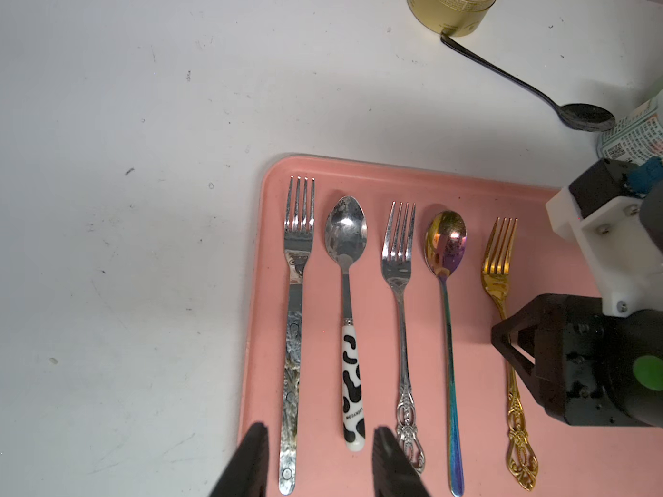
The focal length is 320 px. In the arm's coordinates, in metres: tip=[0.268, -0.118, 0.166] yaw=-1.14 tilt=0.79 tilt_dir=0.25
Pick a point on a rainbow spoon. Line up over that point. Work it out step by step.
Rainbow spoon: pixel (445, 238)
Spot straight below the gripper: (286, 393)
Error right in the picture ~ 0.130 m
Error up in the picture ~ 0.115 m
Picture right, in the arm's axes = (cos(yaw), sin(yaw)) = (cos(-1.14), sin(-1.14)) = (0.418, -0.909)
Picture up, in the arm's axes = (-sin(yaw), cos(yaw)) = (0.909, 0.418)
Move = error right * picture right + error up * picture up = 0.130 * (0.418, -0.909) + 0.115 * (0.909, 0.418) = (0.159, -0.070) m
Target = tip + move = (0.268, -0.118) + (0.159, -0.070) = (0.427, -0.188) m
Distance to move = sqrt(0.159**2 + (-0.070)**2) = 0.174 m
Lined up before moving (within 0.02 m)? 0.174 >= 0.02, so no
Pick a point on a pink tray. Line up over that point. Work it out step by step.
Pink tray: pixel (613, 472)
Spot straight below the gripper: (286, 393)
Error right in the picture ~ 0.273 m
Error up in the picture ~ -0.062 m
Picture right, in the arm's axes = (cos(yaw), sin(yaw)) = (cos(-1.14), sin(-1.14)) = (0.418, -0.909)
Picture up, in the arm's axes = (-sin(yaw), cos(yaw)) = (0.909, 0.418)
Move = error right * picture right + error up * picture up = 0.273 * (0.418, -0.909) + (-0.062) * (0.909, 0.418) = (0.058, -0.274) m
Target = tip + move = (0.268, -0.118) + (0.058, -0.274) = (0.326, -0.392) m
Distance to move = sqrt(0.058**2 + (-0.274)**2) = 0.280 m
Lined up before moving (within 0.02 m)? 0.280 >= 0.02, so no
